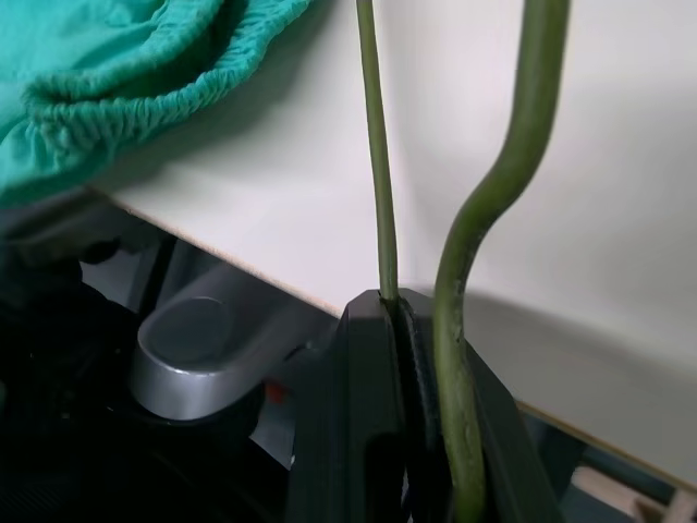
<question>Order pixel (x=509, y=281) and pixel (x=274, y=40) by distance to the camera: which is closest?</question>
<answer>Pixel (x=509, y=281).</answer>
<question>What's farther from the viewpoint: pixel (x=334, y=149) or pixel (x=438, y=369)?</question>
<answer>Pixel (x=334, y=149).</answer>
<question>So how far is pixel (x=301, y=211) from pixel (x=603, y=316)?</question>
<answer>80 mm.</answer>
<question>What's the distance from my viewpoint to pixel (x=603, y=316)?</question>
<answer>93 mm.</answer>
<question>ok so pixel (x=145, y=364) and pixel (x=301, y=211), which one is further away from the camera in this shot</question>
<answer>Pixel (x=145, y=364).</answer>
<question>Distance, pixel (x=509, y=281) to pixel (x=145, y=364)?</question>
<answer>250 mm.</answer>
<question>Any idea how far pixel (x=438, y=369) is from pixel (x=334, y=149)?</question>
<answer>77 mm.</answer>
